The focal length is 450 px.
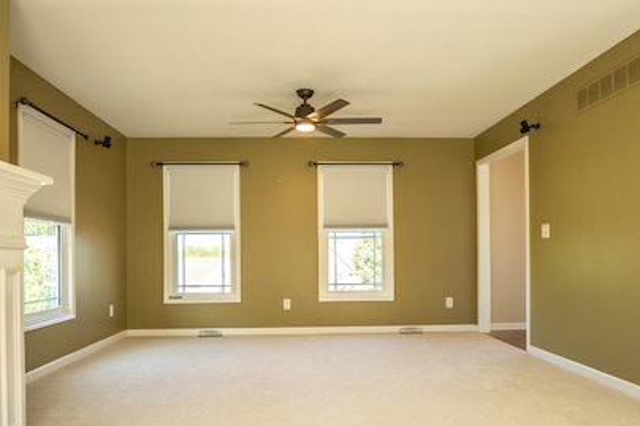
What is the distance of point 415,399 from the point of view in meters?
3.08

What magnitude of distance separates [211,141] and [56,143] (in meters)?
2.12

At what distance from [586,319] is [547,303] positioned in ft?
2.02

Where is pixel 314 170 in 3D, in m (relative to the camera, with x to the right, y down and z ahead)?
(-0.08, -0.54, 6.10)

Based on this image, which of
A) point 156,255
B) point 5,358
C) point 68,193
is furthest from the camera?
point 156,255

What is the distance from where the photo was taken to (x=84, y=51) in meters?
3.57

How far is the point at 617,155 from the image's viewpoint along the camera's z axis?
3.51 metres

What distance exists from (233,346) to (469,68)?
377 centimetres

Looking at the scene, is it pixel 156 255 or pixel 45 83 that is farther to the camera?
pixel 156 255

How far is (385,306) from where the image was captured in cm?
602

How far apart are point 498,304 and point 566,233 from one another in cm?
247

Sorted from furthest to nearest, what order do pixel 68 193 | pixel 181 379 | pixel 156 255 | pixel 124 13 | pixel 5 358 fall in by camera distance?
pixel 156 255, pixel 68 193, pixel 181 379, pixel 124 13, pixel 5 358

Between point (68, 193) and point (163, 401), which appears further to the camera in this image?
point (68, 193)

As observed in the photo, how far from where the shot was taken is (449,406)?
295cm

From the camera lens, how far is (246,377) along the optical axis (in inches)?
145

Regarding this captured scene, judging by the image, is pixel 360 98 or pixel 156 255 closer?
pixel 360 98

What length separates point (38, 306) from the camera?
398 centimetres

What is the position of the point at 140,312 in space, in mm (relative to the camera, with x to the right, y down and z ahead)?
(-2395, 1346, 5806)

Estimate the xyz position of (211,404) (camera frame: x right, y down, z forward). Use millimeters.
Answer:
(-761, 1348, 2990)

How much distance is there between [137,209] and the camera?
5.93 meters

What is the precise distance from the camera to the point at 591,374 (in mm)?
3640

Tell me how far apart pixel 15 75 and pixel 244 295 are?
3.45 meters

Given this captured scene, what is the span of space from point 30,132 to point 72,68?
0.64 m
